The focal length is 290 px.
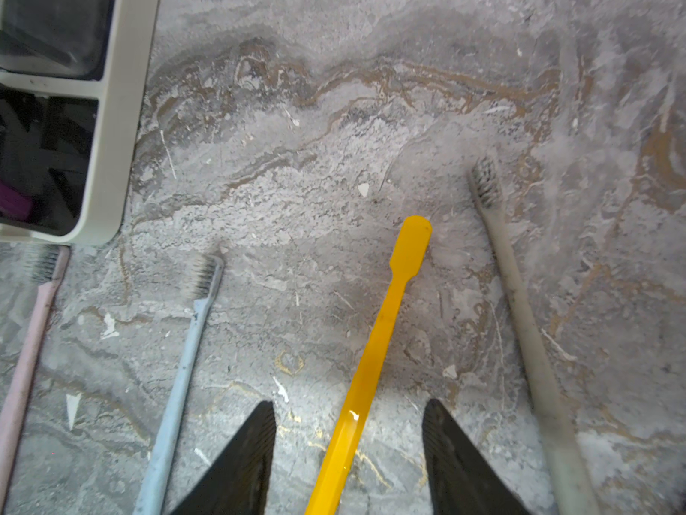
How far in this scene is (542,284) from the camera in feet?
0.401

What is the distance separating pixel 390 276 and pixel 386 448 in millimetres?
75

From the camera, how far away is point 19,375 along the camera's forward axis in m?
0.170

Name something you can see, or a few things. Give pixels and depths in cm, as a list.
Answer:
- yellow brush (381, 331): 12.2 cm

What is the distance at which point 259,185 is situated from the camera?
0.488ft

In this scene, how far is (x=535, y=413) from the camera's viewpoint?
4.77 inches

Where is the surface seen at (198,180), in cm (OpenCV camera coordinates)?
(-7.7, -3.8, 15.5)

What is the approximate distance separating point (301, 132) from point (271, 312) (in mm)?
86

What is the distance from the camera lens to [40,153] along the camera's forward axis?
0.158 meters

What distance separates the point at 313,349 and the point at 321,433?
38 mm

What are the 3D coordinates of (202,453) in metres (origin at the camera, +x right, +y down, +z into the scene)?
(-0.073, 0.095, 0.154)

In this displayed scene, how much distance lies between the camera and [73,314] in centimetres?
17.1

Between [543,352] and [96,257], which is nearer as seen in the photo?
[543,352]

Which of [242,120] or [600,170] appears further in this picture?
[242,120]

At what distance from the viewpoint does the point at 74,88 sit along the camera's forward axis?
15.0 cm

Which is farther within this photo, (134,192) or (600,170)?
(134,192)

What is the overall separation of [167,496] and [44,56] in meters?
0.215

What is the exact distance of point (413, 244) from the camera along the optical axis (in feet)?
0.395
